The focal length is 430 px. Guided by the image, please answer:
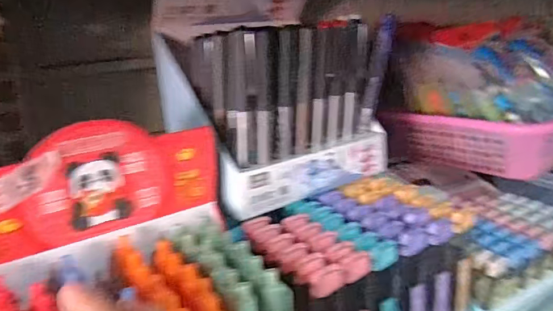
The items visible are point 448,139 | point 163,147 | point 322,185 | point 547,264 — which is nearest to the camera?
point 163,147

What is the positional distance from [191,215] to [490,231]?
0.282 m

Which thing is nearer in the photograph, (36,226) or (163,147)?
(36,226)

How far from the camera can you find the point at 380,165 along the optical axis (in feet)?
1.323

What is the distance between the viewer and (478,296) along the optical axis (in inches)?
14.34

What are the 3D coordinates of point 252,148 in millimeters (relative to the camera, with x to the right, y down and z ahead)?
(-19, -5, 324)

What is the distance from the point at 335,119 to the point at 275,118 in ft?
0.226

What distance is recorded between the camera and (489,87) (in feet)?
1.603

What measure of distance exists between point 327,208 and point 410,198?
0.226 feet

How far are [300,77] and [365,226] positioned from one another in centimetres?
12.2

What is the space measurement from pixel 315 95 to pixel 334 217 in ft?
0.322

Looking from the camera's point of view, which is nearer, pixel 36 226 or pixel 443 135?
pixel 36 226

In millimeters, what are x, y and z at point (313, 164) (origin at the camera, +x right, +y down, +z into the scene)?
(29, 8, 350)

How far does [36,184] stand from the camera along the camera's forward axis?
9.39 inches

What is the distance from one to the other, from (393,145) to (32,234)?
0.429 metres

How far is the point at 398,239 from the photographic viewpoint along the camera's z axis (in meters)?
0.298

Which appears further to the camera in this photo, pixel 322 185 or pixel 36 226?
pixel 322 185

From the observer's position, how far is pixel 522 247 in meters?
0.389

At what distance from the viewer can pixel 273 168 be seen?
32.8cm

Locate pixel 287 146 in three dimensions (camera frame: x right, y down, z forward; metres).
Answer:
(0.009, -0.008, 0.344)

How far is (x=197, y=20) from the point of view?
39.3 cm

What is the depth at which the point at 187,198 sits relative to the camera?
0.992 ft

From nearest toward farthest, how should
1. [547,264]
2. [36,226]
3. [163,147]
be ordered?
[36,226], [163,147], [547,264]
